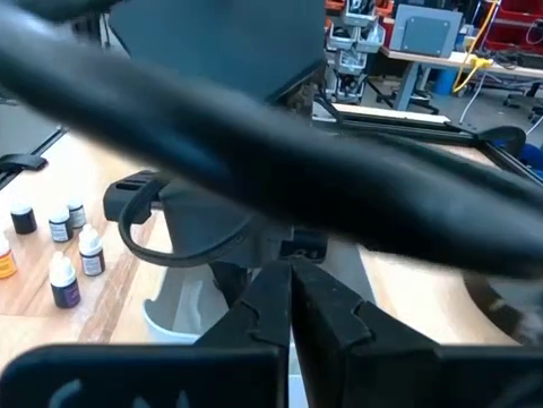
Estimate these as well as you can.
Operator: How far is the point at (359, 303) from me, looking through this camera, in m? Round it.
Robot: around 0.08 metres
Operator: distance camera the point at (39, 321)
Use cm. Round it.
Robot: around 27 centimetres
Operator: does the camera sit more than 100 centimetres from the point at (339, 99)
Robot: yes
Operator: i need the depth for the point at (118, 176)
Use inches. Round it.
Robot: around 18 inches
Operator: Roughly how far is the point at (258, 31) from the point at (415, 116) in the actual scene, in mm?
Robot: around 761 millimetres
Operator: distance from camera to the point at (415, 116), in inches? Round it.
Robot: around 31 inches
